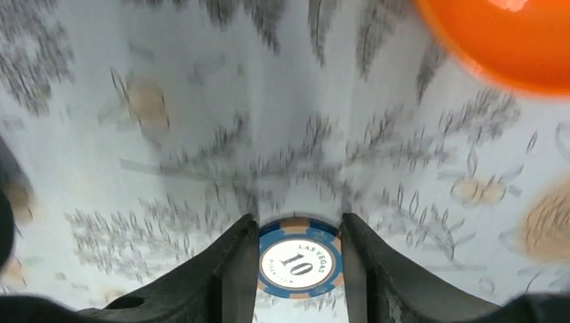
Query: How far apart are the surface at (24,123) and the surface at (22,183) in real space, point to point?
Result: roughly 0.024 m
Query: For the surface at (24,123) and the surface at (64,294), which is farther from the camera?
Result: the surface at (64,294)
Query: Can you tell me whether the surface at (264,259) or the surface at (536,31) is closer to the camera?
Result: the surface at (536,31)
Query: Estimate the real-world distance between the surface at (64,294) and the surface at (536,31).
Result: roughly 0.185 m
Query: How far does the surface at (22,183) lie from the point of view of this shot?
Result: roughly 0.141 m
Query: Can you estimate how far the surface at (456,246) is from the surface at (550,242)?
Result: roughly 0.036 m
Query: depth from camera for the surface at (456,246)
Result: roughly 0.157 m
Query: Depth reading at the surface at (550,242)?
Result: roughly 0.156 m
